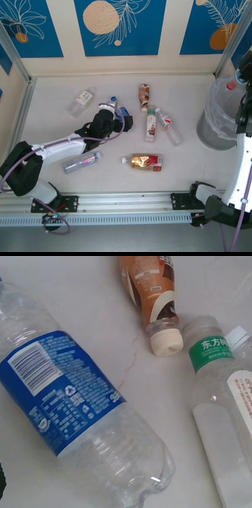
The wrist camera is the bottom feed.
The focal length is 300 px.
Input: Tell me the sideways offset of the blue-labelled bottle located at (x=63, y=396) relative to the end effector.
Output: Roughly 5.6 centimeters to the left for the blue-labelled bottle located at (x=63, y=396).
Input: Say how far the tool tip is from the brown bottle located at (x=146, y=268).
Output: My estimate: 24.9 centimeters.
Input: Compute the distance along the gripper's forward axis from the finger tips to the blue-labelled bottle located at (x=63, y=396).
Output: Looks like 9.9 centimeters.
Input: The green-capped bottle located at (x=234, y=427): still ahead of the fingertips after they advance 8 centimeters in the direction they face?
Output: yes
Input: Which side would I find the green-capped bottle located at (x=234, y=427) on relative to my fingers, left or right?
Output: The green-capped bottle located at (x=234, y=427)? right.
